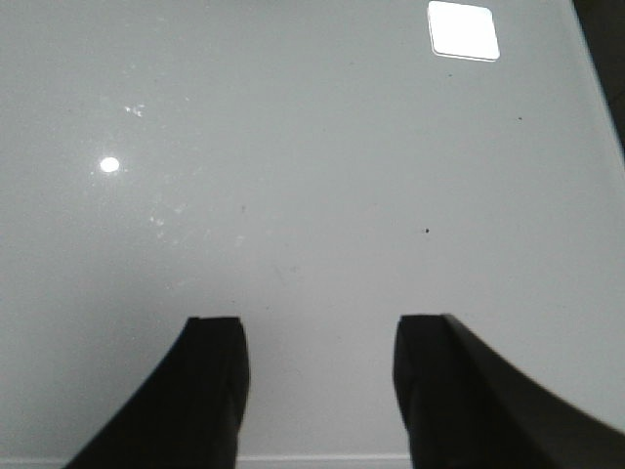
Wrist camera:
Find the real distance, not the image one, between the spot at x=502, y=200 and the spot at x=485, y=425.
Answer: Approximately 369 mm.
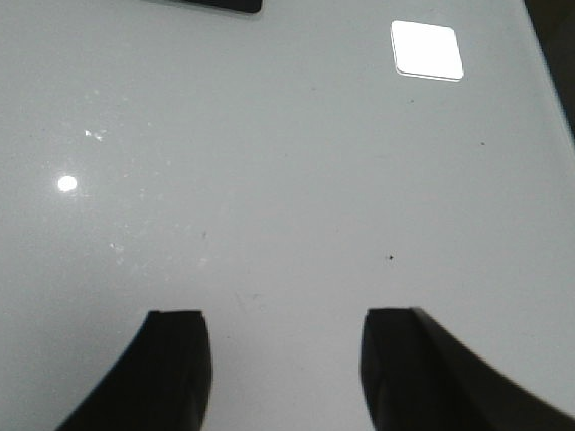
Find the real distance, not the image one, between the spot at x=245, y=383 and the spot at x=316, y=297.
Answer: Approximately 82 mm.
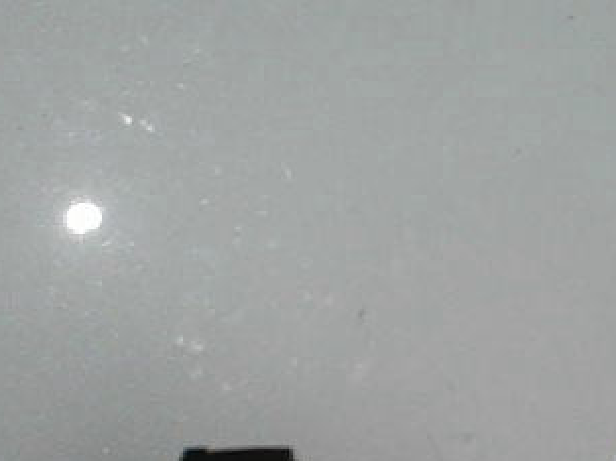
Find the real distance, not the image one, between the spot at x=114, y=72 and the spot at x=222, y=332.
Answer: Approximately 133 mm.
